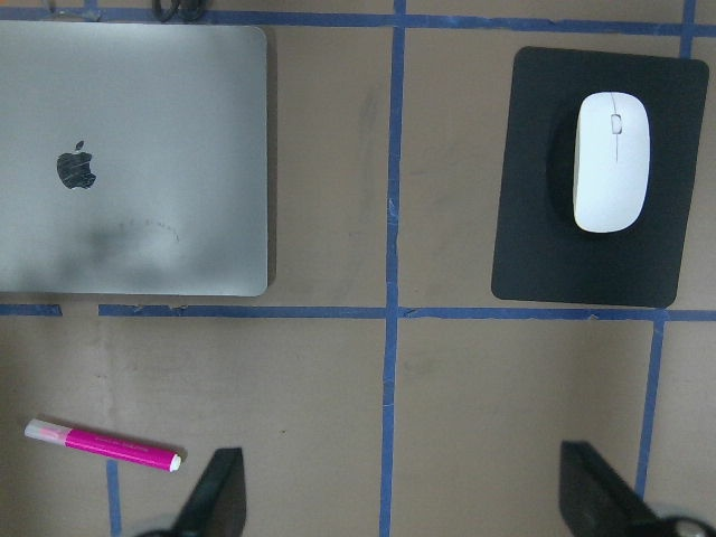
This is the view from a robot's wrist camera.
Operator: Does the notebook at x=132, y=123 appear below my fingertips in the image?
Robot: no
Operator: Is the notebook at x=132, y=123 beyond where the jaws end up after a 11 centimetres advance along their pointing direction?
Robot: yes
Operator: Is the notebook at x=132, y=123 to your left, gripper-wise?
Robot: yes
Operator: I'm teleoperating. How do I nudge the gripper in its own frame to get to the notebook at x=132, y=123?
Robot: 19.4 centimetres to the left / 15.0 centimetres up / 26.7 centimetres forward
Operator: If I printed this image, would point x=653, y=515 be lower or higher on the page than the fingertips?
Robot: lower
